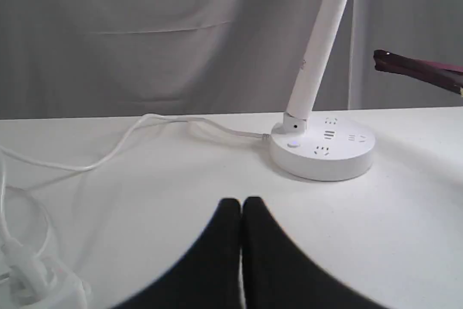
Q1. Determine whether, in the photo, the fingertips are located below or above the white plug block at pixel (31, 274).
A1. above

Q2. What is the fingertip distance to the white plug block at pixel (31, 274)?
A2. 10.5 inches

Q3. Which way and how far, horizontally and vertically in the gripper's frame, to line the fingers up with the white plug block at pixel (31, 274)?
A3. 6.5 inches to the left, 5.7 inches down

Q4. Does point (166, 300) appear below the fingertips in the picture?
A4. yes

